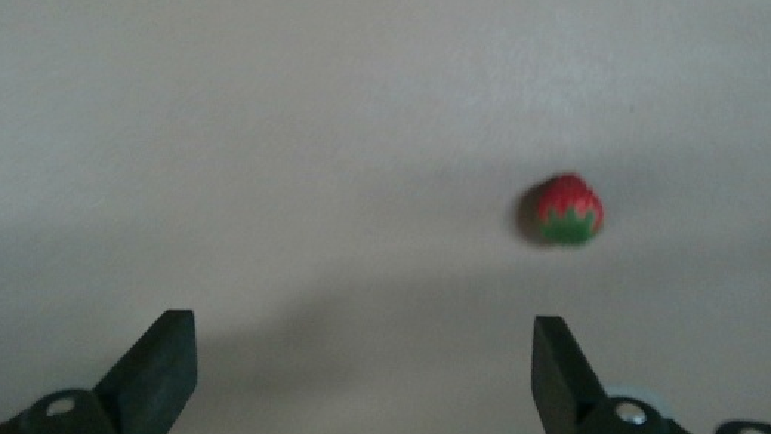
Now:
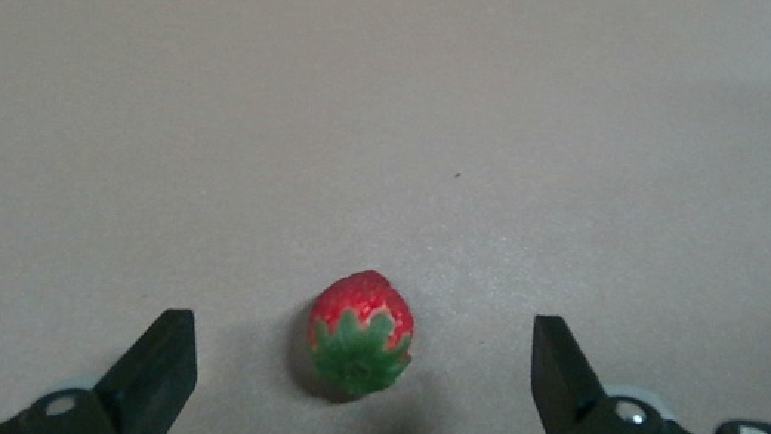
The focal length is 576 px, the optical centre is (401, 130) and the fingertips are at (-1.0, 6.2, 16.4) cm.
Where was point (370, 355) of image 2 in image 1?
[581, 234]
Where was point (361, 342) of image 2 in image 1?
[579, 226]
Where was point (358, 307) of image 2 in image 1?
[577, 205]
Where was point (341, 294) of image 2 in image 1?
[564, 193]
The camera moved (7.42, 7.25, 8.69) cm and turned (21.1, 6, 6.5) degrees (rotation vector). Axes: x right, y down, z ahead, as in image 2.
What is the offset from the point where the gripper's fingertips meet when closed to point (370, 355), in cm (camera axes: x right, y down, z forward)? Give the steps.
In image 1: (581, 234)
Lens distortion: small
Corrected for the turn = (581, 234) rotated by (-21.1, -6, -6.5) degrees = (561, 451)
Parallax in x = 561 - 370 = 191 px
Pixels from centre = 561 - 401 = 160 px
Depth = (focal length × move right - pixels from centre × move ahead) / parallax = (576 × 7.42 - 160 × 8.69) / 191 = (4273.92 - 1390.4) / 191 = 2883.52 / 191 = 15.1 cm
Right of the camera = (x - centre x) × depth / focal length = (370 - 401) × 15.1 / 576 = -0.8 cm
Down from the camera = (y - centre y) × depth / focal length = (355 - 130) × 15.1 / 576 = 5.9 cm
From the fingertips = (right, down, depth) - fingertips = (-0.8, 5.9, 15.1) - (-1.0, 6.2, 16.4) = (0.2, -0.3, -1.3) cm
Would closing now pinch that exact spot? yes
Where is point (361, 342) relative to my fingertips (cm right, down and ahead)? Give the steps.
In image 1: (579, 226)
Lens distortion: small
Corrected for the turn = (579, 226) rotated by (-21.1, -6, -6.5) degrees = (557, 442)
Parallax in x = 557 - 361 = 196 px
Pixels from centre = 557 - 401 = 156 px
Depth = (focal length × move right - pixels from centre × move ahead) / parallax = (576 × 7.42 - 156 × 8.69) / 196 = (4273.92 - 1355.64) / 196 = 2918.28 / 196 = 14.9 cm
Right of the camera = (x - centre x) × depth / focal length = (361 - 401) × 14.9 / 576 = -1.0 cm
Down from the camera = (y - centre y) × depth / focal length = (342 - 130) × 14.9 / 576 = 5.5 cm
From the fingertips = (right, down, depth) - fingertips = (-1.0, 5.5, 14.9) - (-1.0, 6.2, 16.4) = (0.0, -0.7, -1.5) cm
Would closing now pinch that exact spot? yes
